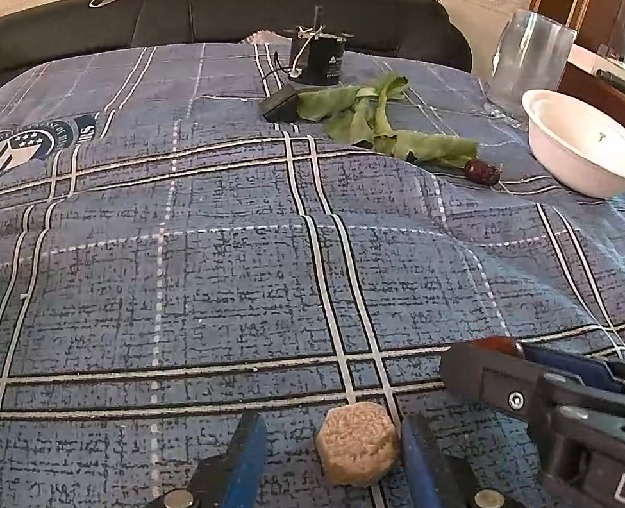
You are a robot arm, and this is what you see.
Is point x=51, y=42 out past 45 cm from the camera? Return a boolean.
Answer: True
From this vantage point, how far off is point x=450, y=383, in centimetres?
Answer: Approximately 12.8 cm.
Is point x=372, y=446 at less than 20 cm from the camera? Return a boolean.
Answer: True
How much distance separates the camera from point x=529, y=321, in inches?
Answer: 6.8 in, roughly.
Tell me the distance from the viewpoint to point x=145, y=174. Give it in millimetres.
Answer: Around 225 mm.
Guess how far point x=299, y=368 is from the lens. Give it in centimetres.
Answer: It's 14.1 cm away.
